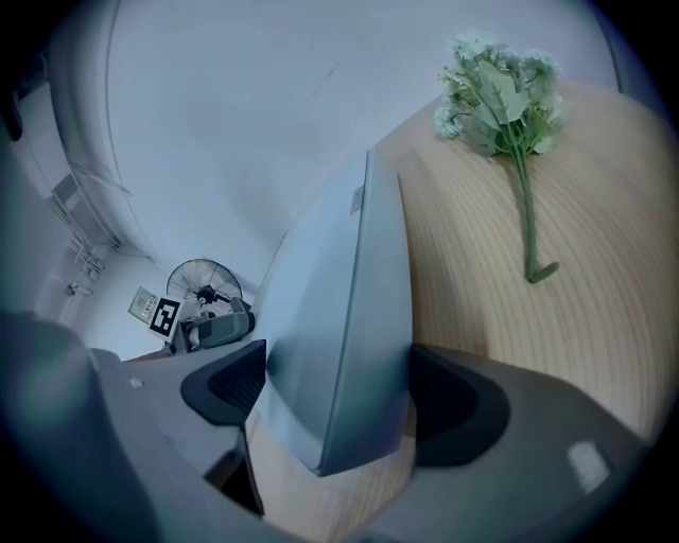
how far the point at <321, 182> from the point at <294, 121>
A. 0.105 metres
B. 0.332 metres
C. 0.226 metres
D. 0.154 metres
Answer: C. 0.226 metres
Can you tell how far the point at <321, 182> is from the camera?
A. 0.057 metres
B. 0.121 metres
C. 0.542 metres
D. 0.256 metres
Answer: C. 0.542 metres
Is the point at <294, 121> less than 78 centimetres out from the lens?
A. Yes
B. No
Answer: A. Yes
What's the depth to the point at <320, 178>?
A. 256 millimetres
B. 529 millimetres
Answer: B. 529 millimetres
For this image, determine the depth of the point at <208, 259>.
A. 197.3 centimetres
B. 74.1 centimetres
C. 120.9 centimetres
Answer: C. 120.9 centimetres
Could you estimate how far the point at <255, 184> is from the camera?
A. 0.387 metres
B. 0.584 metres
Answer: B. 0.584 metres
